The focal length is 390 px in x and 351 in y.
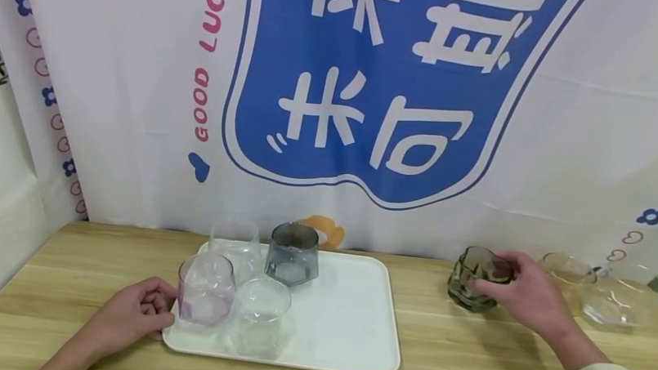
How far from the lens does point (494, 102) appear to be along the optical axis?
1.750ft

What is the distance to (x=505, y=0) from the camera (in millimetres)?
415

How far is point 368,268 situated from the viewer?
0.636m

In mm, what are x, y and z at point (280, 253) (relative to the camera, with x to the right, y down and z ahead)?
(-70, 110, 561)

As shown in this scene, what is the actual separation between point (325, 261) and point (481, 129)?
0.314 m

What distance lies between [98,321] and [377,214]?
428 mm

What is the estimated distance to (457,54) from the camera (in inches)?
17.64

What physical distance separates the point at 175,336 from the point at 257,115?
0.338 meters

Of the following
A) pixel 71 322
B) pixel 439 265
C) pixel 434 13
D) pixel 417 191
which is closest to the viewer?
pixel 434 13

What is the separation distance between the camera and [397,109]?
1.614 feet

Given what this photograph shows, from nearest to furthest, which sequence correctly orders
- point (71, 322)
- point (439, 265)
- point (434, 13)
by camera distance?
point (434, 13) < point (71, 322) < point (439, 265)

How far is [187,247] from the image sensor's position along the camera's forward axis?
644mm

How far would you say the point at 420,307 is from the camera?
0.593m

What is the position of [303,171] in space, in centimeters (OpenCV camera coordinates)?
(-3.9, -2.2, 58.5)

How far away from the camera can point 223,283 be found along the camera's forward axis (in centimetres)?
55.4

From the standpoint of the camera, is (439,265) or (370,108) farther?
(439,265)

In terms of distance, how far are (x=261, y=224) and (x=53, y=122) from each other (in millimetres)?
363

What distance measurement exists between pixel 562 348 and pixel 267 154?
435mm

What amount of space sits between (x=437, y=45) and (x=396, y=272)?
380mm

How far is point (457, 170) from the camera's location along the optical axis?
0.600m

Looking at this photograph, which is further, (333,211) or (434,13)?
(333,211)

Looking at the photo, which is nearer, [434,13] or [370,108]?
[434,13]

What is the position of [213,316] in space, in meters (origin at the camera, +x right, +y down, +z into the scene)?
(-0.154, 0.195, 0.510)
